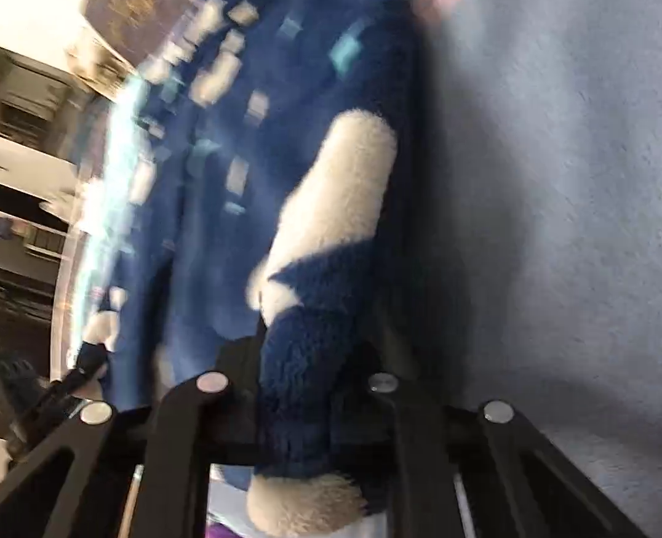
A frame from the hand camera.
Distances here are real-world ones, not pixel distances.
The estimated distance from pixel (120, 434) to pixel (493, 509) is 8 cm.
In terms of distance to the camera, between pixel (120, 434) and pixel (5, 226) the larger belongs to pixel (5, 226).
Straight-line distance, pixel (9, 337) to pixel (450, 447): 596 cm.
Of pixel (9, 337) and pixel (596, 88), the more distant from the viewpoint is pixel (9, 337).
